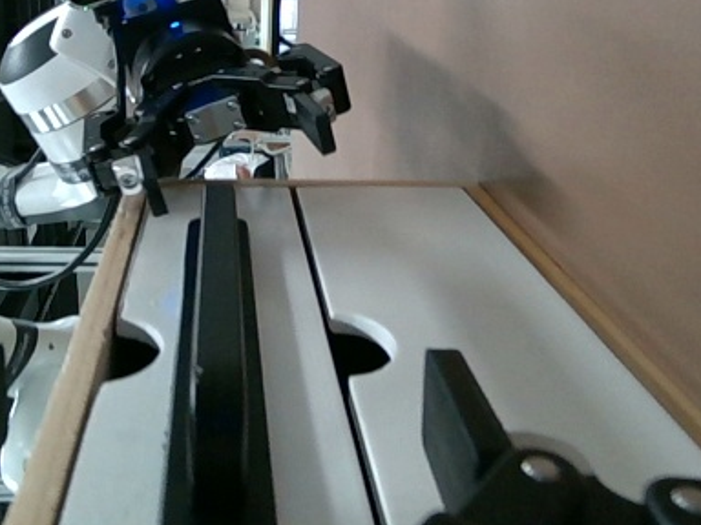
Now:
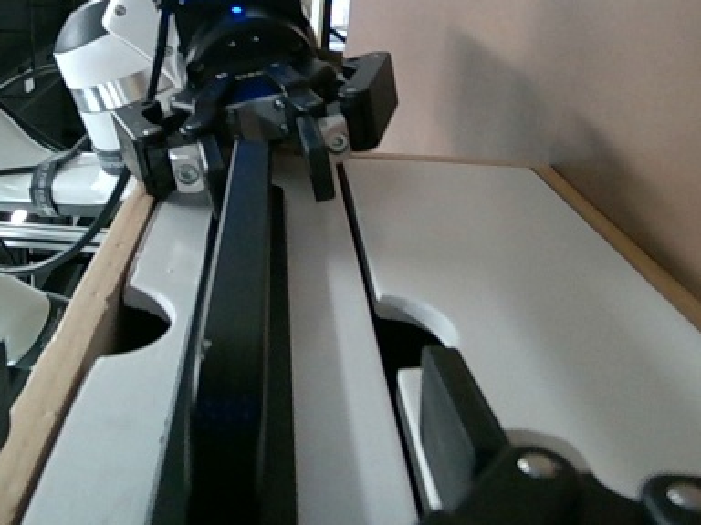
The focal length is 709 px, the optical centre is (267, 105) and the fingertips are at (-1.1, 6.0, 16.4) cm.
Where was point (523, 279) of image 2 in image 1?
[451, 292]
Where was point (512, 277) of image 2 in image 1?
[442, 291]
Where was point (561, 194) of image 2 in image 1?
[485, 210]
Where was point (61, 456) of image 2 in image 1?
[84, 465]
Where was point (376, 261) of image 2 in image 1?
[329, 283]
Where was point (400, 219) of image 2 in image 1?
[346, 243]
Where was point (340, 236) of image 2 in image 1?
[297, 262]
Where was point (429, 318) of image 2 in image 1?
[375, 331]
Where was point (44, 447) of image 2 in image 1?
[70, 459]
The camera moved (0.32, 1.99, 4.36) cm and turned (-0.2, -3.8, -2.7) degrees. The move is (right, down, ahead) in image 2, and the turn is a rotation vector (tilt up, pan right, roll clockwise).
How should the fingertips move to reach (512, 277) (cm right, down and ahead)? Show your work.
In image 1: (442, 291)
Lens distortion: small
With the camera's turn undone = (442, 291) rotated by (0.2, 3.8, 2.7) degrees = (483, 301)
Disparity in x = 483 - 512 = -29 px
Pixels from centre = 483 - 267 = 216 px
Depth = (focal length · move right - pixels from centre · move ahead) / disparity = (709 · 0.32 - 216 · 4.36) / (-29) = (226.88 - 941.76) / (-29) = -714.88 / (-29) = 24.7 cm
Right of the camera = (x - centre x) · depth / focal length = (512 - 267) · 24.7 / 709 = 8.5 cm
Down from the camera = (y - centre y) · depth / focal length = (277 - 105) · 24.7 / 709 = 6.0 cm
Offset = (right, down, depth) - fingertips = (8.5, 6.0, 24.7) - (-1.1, 6.0, 16.4) = (9.6, 0.0, 8.3) cm
Would closing now pinch that exact spot? no
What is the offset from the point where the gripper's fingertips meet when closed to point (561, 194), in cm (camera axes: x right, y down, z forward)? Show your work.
In image 1: (485, 210)
Lens distortion: small
With the camera's turn undone = (485, 210) rotated by (0.2, 3.8, 2.7) degrees = (532, 221)
Disparity in x = 532 - 561 = -29 px
Pixels from centre = 532 - 267 = 265 px
Depth = (focal length · move right - pixels from centre · move ahead) / disparity = (709 · 0.32 - 265 · 4.36) / (-29) = (226.88 - 1155.4) / (-29) = -928.52 / (-29) = 32.0 cm
Right of the camera = (x - centre x) · depth / focal length = (561 - 267) · 32.0 / 709 = 13.3 cm
Down from the camera = (y - centre y) · depth / focal length = (194 - 105) · 32.0 / 709 = 4.0 cm
Offset = (right, down, depth) - fingertips = (13.3, 4.0, 32.0) - (-1.1, 6.0, 16.4) = (14.4, -2.0, 15.6) cm
Would closing now pinch that exact spot? no
